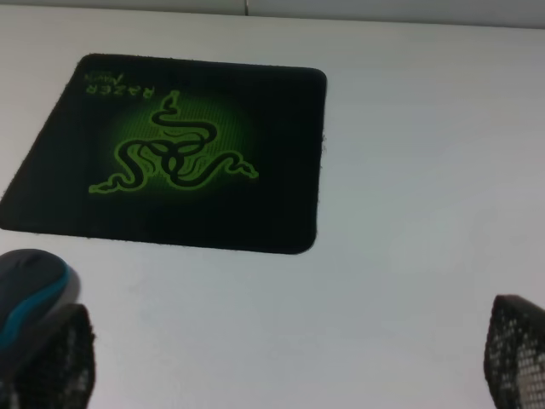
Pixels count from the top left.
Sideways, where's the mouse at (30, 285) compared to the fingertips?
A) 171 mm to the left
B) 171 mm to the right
A
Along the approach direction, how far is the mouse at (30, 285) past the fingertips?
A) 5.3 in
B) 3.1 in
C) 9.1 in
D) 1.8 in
C
